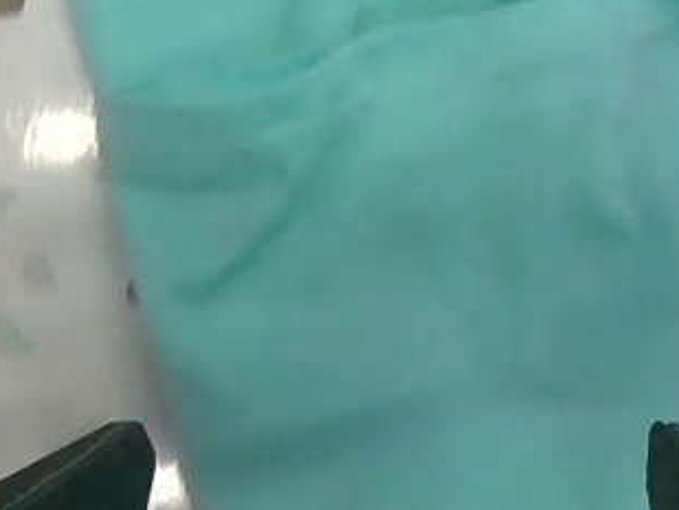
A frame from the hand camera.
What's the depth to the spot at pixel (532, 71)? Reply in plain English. About 222 mm from the camera.
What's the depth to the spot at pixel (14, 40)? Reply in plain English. About 203 mm from the camera.
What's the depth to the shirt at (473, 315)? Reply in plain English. About 222 mm from the camera.
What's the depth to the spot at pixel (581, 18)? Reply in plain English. About 226 mm from the camera.
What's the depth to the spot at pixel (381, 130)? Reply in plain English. About 211 mm from the camera.
